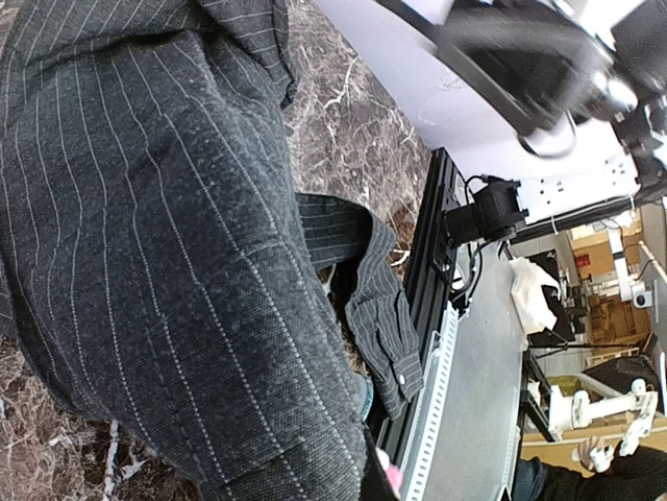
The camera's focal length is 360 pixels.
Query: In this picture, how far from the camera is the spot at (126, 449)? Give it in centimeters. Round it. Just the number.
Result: 19
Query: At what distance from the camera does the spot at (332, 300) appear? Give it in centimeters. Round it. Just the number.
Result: 36
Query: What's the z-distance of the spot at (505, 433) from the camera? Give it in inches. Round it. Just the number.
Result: 25
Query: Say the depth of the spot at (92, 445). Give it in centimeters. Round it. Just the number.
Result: 17
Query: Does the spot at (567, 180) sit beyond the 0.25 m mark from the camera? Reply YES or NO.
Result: YES
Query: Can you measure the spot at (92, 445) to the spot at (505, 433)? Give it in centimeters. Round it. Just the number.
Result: 76
